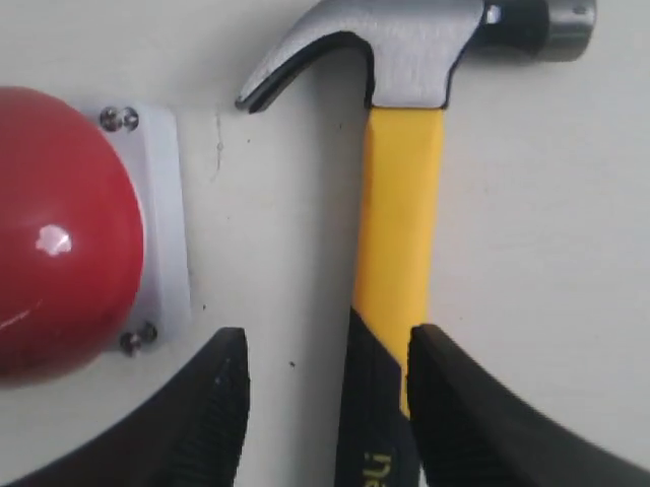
depth at the point at column 488, row 437: 0.074 metres
the point at column 298, row 466 vs the point at column 306, row 49 depth delta: 0.038 metres
distance from the point at column 298, row 466 to the point at column 306, row 49: 0.159 metres
